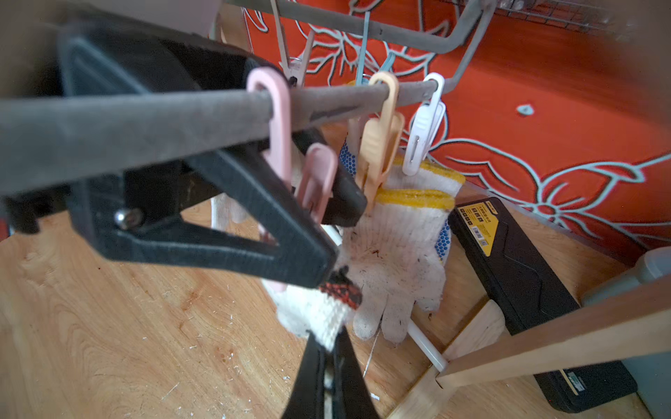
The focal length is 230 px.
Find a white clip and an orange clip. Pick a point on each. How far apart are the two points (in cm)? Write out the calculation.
White clip: at (424, 131), depth: about 17.0 cm
Orange clip: at (378, 145), depth: about 13.1 cm
Gap in the image plane: about 4.6 cm
Depth gap = 17.0 - 13.1 = 3.9 cm
Total distance = sqrt(gap in the image plane^2 + depth gap^2) = sqrt(4.6^2 + 3.9^2) = 6.0 cm
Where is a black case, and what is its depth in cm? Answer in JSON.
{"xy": [526, 282], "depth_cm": 31.0}
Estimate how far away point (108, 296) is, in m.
0.334
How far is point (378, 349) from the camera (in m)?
0.293
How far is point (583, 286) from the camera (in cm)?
33.1
